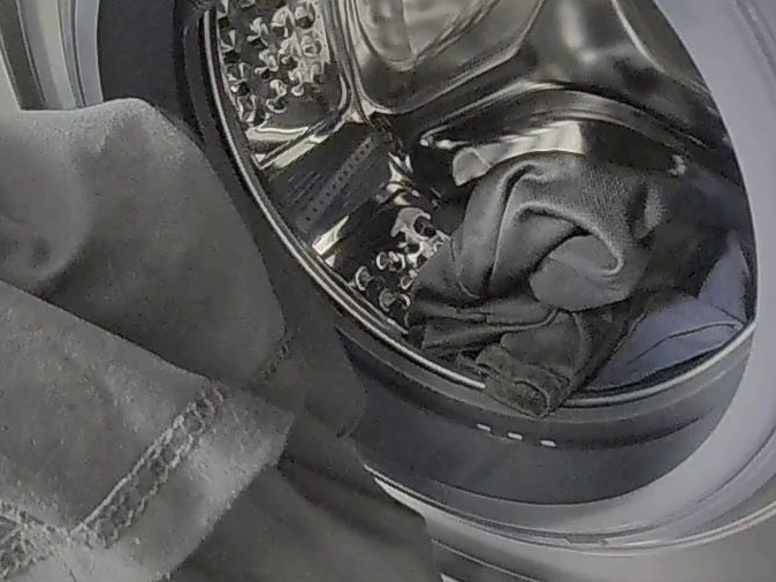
- Would pulling the cloth at (560, 251) to the right bring it closer to the centre of the photo?
= no
- Swinging the camera right or left: which one points it more at the cloth at (560, 251)?
= right
